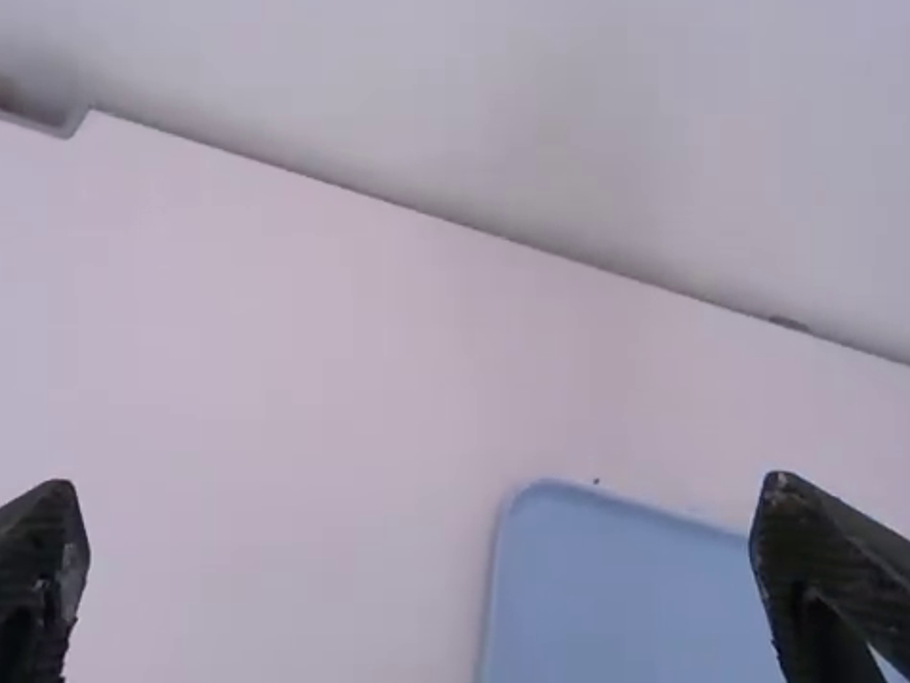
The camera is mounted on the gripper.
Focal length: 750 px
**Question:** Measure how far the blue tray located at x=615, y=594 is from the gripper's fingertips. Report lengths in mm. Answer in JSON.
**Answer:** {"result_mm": 371}

